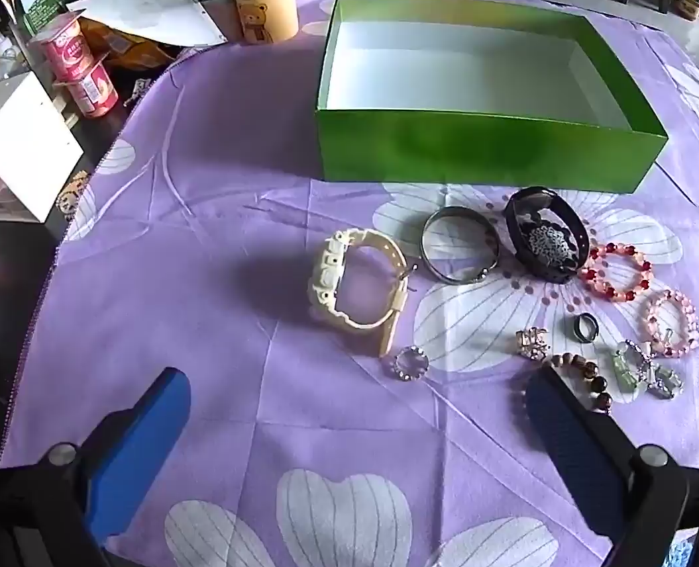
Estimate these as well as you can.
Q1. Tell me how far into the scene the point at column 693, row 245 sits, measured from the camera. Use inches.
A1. 10.5 inches

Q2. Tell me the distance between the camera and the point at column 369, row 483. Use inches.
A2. 8.3 inches

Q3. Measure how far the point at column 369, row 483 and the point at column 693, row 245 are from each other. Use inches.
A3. 13.2 inches

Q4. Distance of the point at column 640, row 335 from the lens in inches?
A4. 9.4 inches

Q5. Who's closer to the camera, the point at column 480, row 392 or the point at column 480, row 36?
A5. The point at column 480, row 392

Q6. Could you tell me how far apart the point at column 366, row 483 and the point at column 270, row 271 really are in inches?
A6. 6.0 inches

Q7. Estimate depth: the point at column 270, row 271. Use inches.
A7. 10.9 inches

